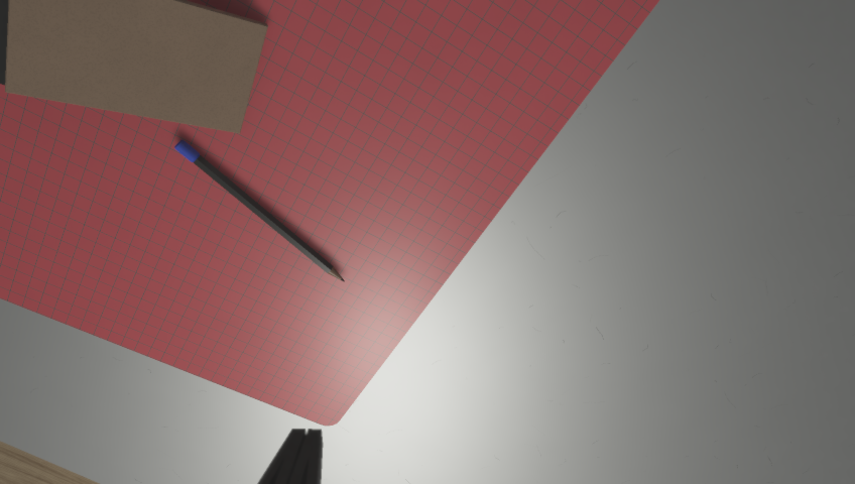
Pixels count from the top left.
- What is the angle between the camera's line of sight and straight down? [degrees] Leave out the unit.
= 31
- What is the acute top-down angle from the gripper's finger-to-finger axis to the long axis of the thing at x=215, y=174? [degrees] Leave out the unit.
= 48
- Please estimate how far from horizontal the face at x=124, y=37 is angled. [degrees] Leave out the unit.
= 25
